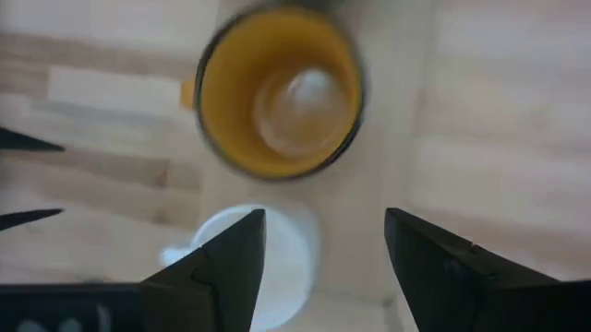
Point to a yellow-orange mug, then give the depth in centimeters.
(281, 92), 29 cm
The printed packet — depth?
I don't see the printed packet anywhere in the frame.
